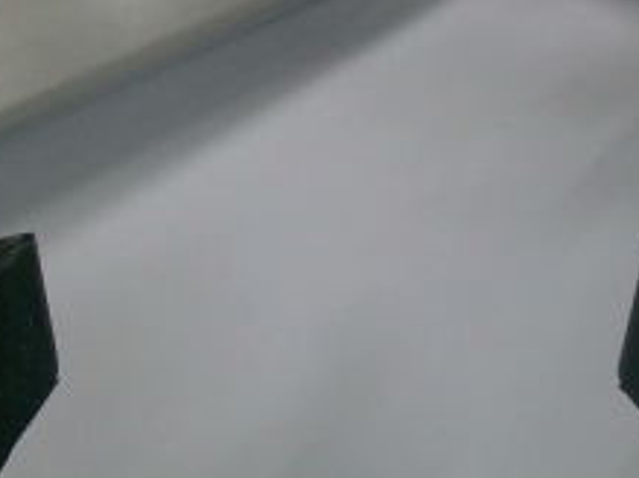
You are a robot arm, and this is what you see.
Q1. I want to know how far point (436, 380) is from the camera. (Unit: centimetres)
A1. ~19.6 cm

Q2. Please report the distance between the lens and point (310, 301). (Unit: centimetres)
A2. ~21.1 cm

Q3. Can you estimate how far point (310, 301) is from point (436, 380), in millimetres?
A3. ~48 mm

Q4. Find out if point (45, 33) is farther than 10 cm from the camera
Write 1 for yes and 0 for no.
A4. 1

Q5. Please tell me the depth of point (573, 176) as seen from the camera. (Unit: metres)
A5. ~0.270 m

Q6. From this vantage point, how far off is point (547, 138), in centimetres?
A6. ~28.5 cm

